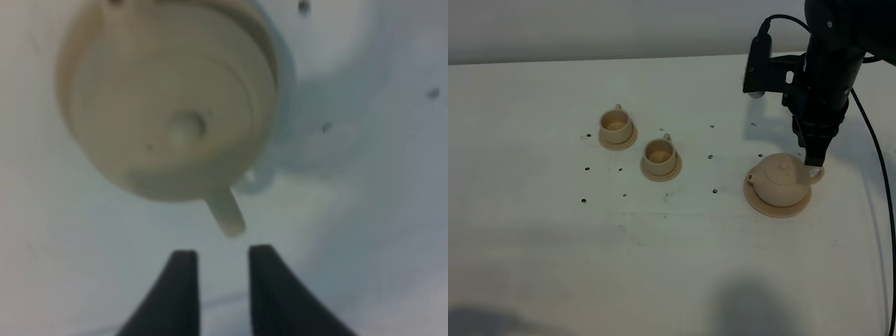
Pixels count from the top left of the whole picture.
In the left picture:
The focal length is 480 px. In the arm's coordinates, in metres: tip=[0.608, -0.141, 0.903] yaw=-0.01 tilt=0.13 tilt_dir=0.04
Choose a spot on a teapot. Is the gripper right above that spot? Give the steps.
Teapot: at (171, 106)
Spot straight below the gripper: (176, 151)
Error right in the image: about -0.001 m
Error up in the image: about 0.018 m
Image right, in the arm's axes = (cos(yaw), sin(yaw)) = (cos(-0.01), sin(-0.01)) = (1.000, -0.010)
Image up, in the arm's axes = (-sin(yaw), cos(yaw)) = (0.010, 1.000)
Move = error right * image right + error up * image up = -0.001 * (1.000, -0.010) + 0.018 * (0.010, 1.000) = (-0.001, 0.018) m
Goal = tip + move = (0.608, -0.141) + (-0.001, 0.018) = (0.607, -0.123) m
Length of the move = sqrt((-0.001)^2 + 0.018^2) = 0.018 m
Lined up (within 0.02 m)? 0.018 < 0.02, so yes
